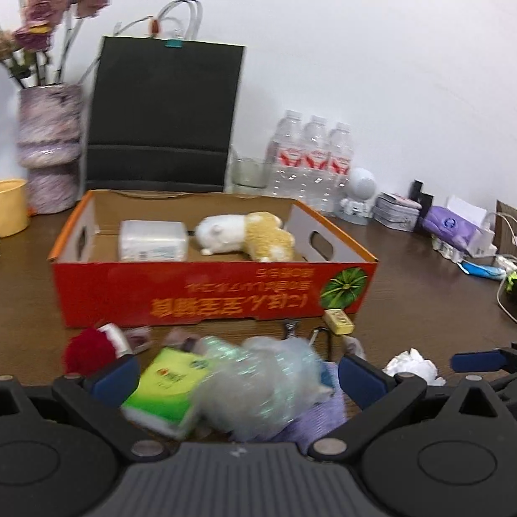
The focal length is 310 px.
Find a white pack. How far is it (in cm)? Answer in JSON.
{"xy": [152, 245], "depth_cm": 36.7}
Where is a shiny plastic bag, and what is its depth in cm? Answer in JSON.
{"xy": [262, 385], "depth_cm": 17.0}
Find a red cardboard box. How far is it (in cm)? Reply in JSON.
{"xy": [216, 289], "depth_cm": 28.1}
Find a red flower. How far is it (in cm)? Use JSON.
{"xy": [89, 355], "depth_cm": 20.1}
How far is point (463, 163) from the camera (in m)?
0.786
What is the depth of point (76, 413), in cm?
6.9
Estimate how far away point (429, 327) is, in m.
0.360
